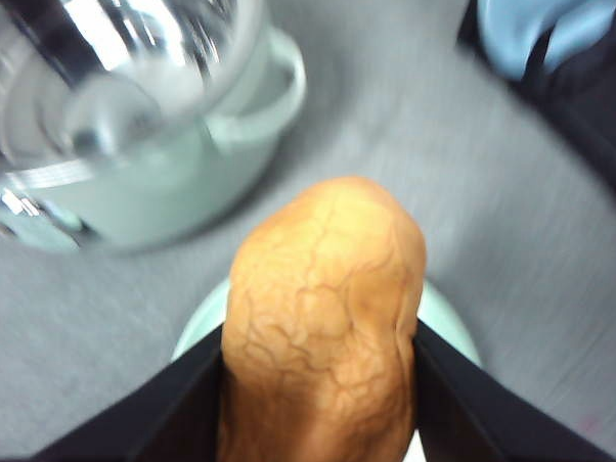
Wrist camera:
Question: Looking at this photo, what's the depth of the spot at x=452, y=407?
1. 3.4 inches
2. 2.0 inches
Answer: 1.

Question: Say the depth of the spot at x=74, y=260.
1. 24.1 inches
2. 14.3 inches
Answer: 2.

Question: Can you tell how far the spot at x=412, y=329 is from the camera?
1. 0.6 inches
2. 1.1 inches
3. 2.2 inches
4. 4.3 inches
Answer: 4.

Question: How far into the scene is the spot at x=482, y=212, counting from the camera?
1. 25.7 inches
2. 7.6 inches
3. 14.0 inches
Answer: 3.

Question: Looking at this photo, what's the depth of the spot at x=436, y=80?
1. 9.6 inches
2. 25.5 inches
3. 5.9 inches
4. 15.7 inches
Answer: 4.

